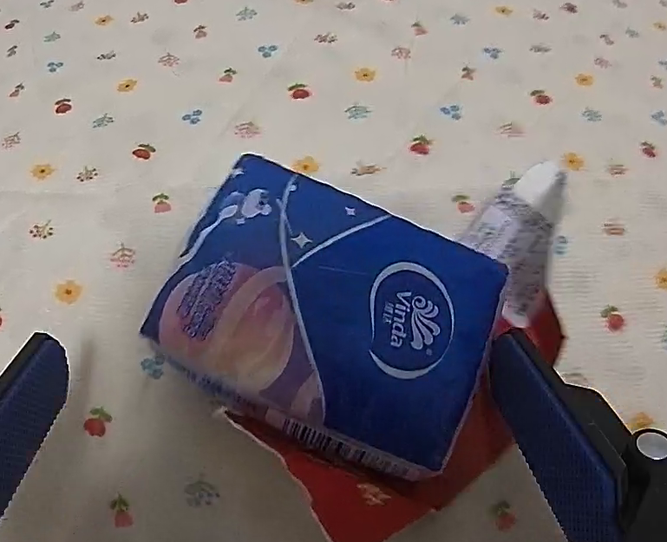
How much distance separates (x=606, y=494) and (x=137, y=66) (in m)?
0.199

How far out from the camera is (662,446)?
73 mm

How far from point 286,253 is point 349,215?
0.017m

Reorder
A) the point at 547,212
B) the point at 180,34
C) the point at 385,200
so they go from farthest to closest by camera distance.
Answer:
the point at 180,34
the point at 385,200
the point at 547,212

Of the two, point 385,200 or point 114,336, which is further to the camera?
point 385,200

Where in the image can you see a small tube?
(524, 223)

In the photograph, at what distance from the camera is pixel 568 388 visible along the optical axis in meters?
0.093

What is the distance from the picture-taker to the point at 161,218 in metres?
0.149

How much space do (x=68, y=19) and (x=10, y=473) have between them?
202 millimetres

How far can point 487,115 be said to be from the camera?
0.567ft

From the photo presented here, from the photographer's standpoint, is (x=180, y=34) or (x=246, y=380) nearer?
(x=246, y=380)

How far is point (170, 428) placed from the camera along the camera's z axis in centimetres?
12.1

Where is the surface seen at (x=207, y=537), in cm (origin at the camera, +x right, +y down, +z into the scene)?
(-2.7, 6.2, 10.9)

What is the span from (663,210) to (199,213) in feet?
0.497

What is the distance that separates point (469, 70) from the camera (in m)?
0.184

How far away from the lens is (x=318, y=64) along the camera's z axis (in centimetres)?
18.3

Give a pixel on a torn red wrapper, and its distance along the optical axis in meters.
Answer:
[368,500], 0.101 meters

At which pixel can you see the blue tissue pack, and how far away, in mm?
[329, 310], 112 mm

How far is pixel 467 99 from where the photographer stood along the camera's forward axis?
17.7 cm

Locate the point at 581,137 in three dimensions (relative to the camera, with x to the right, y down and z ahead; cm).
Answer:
(8.9, -4.4, 17.0)
